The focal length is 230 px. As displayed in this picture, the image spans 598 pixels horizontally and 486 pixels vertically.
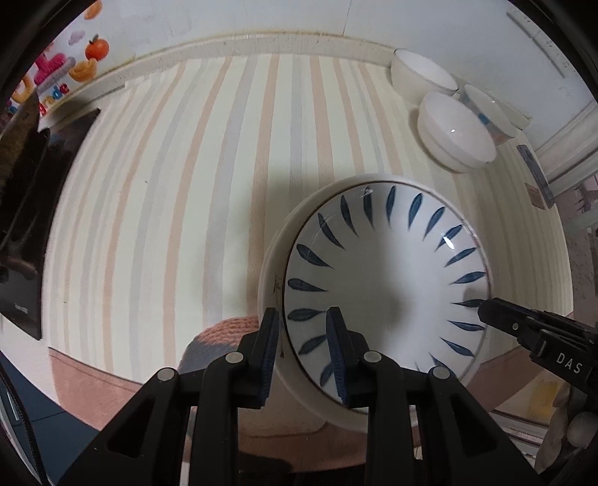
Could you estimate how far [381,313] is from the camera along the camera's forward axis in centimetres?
16.3

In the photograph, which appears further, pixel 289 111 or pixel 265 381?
pixel 289 111

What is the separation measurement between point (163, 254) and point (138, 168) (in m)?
0.12

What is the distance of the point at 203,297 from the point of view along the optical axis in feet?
0.59

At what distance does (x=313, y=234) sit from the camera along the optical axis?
0.15 m

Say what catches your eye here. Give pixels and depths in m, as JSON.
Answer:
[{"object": "blue-leaf bowl", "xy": [385, 284], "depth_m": 0.167}, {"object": "striped desk", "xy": [168, 187], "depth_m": 0.202}]

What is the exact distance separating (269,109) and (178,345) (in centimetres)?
27.5

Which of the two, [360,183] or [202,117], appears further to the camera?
[202,117]

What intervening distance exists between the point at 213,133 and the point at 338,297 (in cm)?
22.0

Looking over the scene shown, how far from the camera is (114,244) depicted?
0.18 metres

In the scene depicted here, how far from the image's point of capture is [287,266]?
13.5 centimetres

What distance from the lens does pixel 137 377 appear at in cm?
15.1

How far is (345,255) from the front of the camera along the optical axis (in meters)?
0.16

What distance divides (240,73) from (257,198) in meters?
0.23

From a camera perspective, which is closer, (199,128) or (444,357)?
(444,357)

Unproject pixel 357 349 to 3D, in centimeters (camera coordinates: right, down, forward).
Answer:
(2.3, 3.7, 8.0)

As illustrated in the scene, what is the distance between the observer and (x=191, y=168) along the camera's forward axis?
21.0cm

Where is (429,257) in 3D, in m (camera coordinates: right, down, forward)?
(0.108, 0.003, 0.167)
